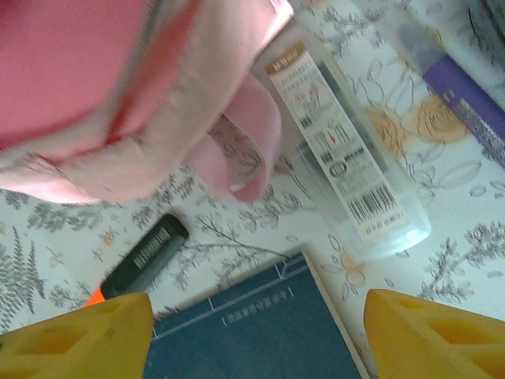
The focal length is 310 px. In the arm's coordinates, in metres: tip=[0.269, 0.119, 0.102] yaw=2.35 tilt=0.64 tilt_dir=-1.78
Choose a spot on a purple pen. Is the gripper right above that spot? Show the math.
Purple pen: pixel (465, 95)
Going straight down, the gripper lands at: (313, 264)
Offset right in the picture: about 0.074 m
Offset up in the picture: about 0.081 m
Picture right, in the arm's axes = (cos(yaw), sin(yaw)) = (cos(2.35), sin(2.35)) = (-0.703, 0.711)
Picture up, in the arm's axes = (-sin(yaw), cos(yaw)) = (-0.711, -0.703)
Move = offset right * picture right + offset up * picture up = 0.074 * (-0.703, 0.711) + 0.081 * (-0.711, -0.703) = (-0.110, -0.004) m
Target = tip + move = (0.269, 0.119) + (-0.110, -0.004) = (0.159, 0.115) m
Length of the move = sqrt((-0.110)^2 + (-0.004)^2) = 0.110 m
Lined up (within 0.02 m)? 0.110 >= 0.02, so no
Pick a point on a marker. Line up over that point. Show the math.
Marker: pixel (142, 260)
Going straight down, the gripper lands at: (313, 264)
Offset right in the picture: about -0.112 m
Offset up in the picture: about -0.001 m
Picture right, in the arm's axes = (cos(yaw), sin(yaw)) = (cos(2.35), sin(2.35)) = (-0.703, 0.711)
Picture up, in the arm's axes = (-sin(yaw), cos(yaw)) = (-0.711, -0.703)
Move = offset right * picture right + offset up * picture up = -0.112 * (-0.703, 0.711) + (-0.001) * (-0.711, -0.703) = (0.079, -0.079) m
Target = tip + move = (0.269, 0.119) + (0.079, -0.079) = (0.348, 0.040) m
Length of the move = sqrt(0.079^2 + (-0.079)^2) = 0.112 m
Lined up before the move (within 0.02 m)? 0.112 >= 0.02, so no
